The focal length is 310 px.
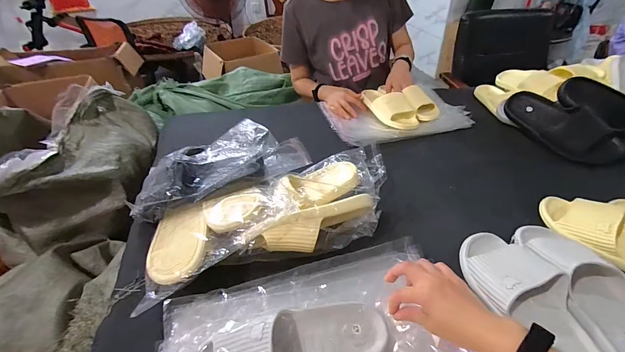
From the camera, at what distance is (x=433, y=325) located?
1.160ft

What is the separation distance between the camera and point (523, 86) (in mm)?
962

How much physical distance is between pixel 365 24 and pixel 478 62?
0.82 metres

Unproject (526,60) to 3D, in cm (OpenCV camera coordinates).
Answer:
(103.2, -55.8, 145.6)

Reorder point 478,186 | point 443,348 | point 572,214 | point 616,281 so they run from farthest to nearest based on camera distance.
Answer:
point 478,186, point 572,214, point 616,281, point 443,348

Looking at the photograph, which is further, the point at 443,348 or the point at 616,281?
the point at 616,281

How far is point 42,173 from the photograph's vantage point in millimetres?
782

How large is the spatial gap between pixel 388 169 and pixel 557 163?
400 mm

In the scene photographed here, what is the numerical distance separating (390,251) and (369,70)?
803mm

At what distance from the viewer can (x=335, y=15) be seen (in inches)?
40.75

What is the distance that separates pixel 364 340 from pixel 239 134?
1.539 feet

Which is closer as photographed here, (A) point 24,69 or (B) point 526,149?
(B) point 526,149

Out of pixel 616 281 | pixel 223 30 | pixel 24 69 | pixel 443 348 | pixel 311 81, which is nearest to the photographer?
pixel 443 348

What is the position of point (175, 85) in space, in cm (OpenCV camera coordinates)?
(-49.1, -32.6, 111.3)

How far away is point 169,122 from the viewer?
1.05m

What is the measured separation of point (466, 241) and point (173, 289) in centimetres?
50.4

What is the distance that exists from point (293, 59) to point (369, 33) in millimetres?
288

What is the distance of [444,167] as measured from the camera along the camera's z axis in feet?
2.52

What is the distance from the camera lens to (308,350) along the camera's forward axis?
0.39 meters

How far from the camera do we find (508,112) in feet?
2.83

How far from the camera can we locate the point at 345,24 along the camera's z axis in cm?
105.7

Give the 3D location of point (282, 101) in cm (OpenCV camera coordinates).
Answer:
(-12.1, -30.4, 126.0)

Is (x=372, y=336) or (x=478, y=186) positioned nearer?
(x=372, y=336)
